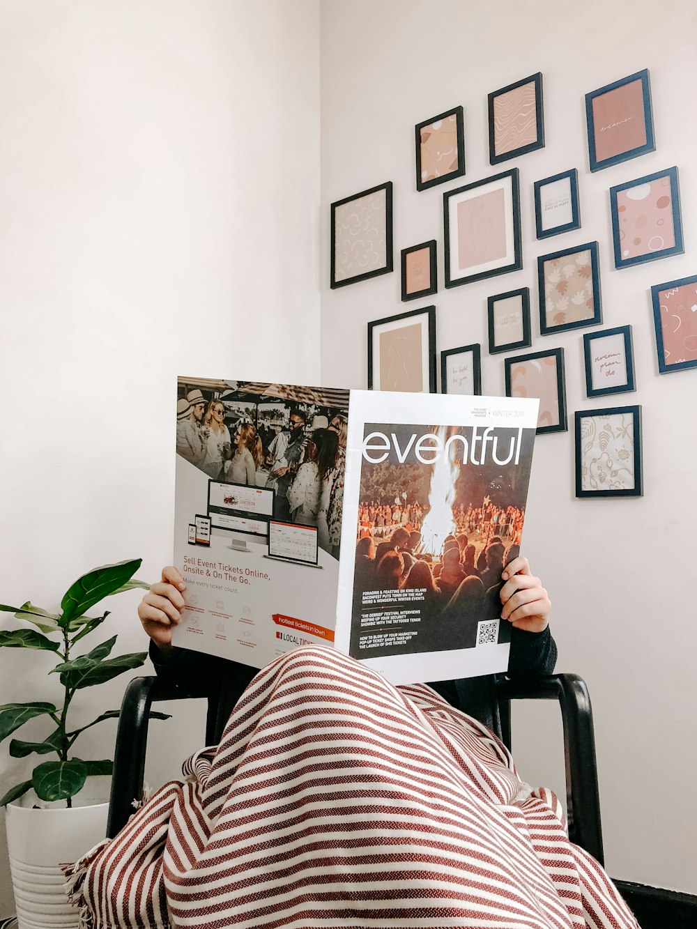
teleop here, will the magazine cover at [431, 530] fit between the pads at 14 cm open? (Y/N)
N
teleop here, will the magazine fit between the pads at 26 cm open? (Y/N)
N
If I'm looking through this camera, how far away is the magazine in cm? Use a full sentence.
Seen from the camera, the magazine lies at a depth of 115.2 cm.
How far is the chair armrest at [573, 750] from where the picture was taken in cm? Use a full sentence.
The distance from the camera to the chair armrest at [573, 750] comes out to 113.2 cm.
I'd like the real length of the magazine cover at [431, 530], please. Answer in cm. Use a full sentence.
The span of the magazine cover at [431, 530] along its longest direction is 35.1 cm.
